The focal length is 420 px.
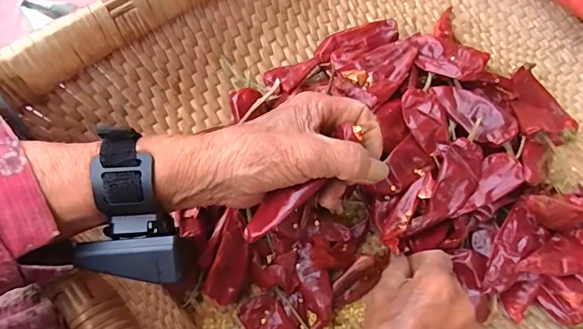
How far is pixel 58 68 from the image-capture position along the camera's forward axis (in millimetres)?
337

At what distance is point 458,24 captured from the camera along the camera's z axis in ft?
1.498

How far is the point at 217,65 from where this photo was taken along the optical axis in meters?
0.421

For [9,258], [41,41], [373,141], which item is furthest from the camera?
[41,41]

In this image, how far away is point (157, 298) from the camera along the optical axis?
13.71 inches

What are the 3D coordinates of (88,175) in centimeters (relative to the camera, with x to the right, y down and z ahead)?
(-12.0, 0.6, 25.0)

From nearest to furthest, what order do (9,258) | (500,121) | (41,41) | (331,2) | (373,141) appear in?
1. (9,258)
2. (373,141)
3. (41,41)
4. (500,121)
5. (331,2)

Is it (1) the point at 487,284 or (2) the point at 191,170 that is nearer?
(2) the point at 191,170

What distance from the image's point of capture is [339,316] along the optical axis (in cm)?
39.2

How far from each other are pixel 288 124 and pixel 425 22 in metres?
0.278

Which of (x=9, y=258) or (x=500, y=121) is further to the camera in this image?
(x=500, y=121)

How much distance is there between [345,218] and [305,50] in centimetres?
18.1

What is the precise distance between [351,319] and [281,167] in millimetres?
209

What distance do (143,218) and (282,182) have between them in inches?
3.61

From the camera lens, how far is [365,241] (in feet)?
1.344

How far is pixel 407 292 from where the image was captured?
303 millimetres

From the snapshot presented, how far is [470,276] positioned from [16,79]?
40.0 cm

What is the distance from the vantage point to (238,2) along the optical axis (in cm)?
40.2

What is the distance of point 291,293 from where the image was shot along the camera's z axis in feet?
1.275

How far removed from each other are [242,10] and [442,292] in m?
0.305

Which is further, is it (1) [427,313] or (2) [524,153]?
(2) [524,153]

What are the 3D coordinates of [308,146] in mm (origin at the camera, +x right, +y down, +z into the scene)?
(10, -11, 250)

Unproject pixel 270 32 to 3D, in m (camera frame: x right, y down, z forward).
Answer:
(-0.022, -0.135, 0.434)
